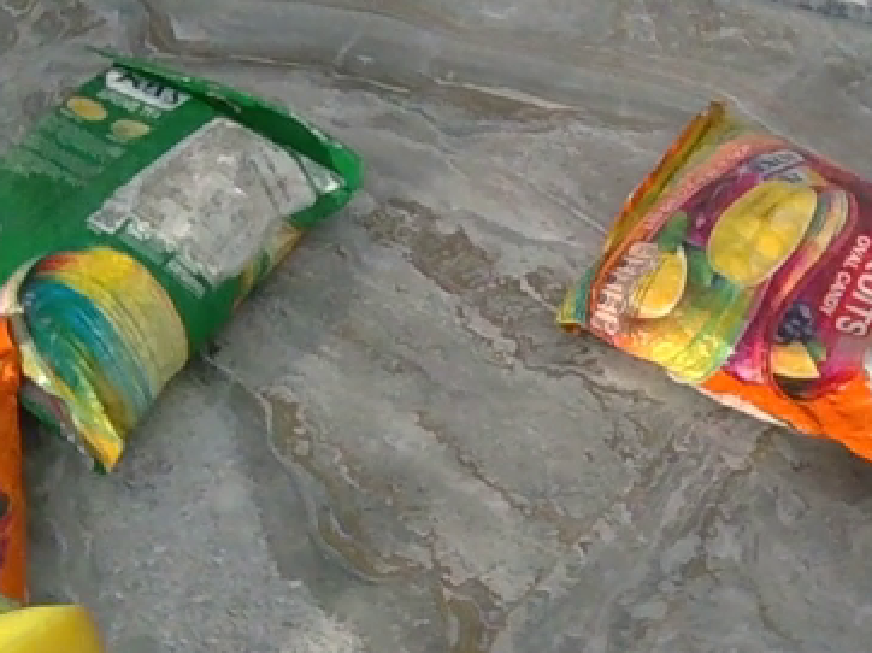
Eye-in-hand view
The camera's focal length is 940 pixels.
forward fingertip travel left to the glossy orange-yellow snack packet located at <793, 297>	24.1 centimetres
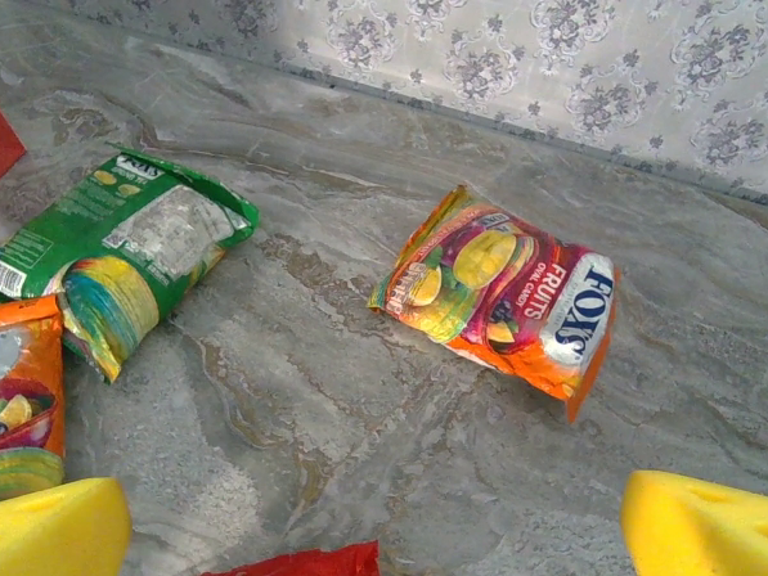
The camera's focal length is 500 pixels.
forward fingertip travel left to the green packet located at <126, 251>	22.4 centimetres
